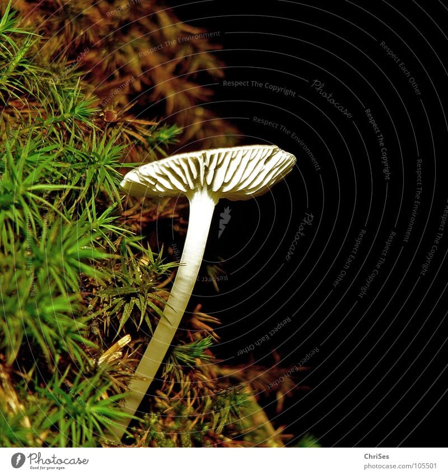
the mushroom at (x=203, y=201) vs the white mushroom cap at (x=213, y=173) (larger): mushroom
estimated width of the mushroom stem at (x=174, y=302) (mm): 4
the mushroom stem at (x=174, y=302) estimated length (mm): 61
